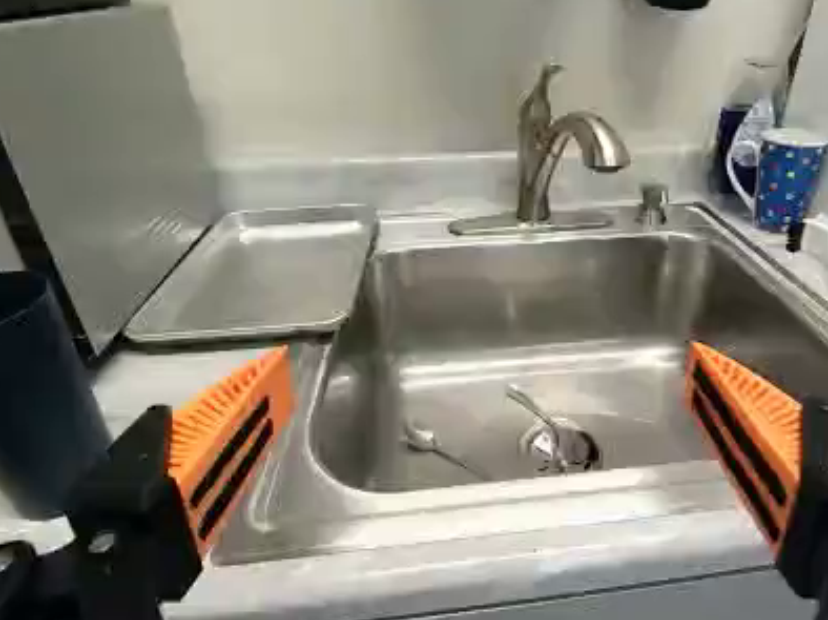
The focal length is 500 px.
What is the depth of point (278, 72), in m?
0.752
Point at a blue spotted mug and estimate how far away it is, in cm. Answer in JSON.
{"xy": [791, 156], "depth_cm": 71.9}
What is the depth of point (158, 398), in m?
0.478
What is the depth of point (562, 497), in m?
0.386
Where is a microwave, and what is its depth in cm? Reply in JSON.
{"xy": [34, 141], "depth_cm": 40.9}
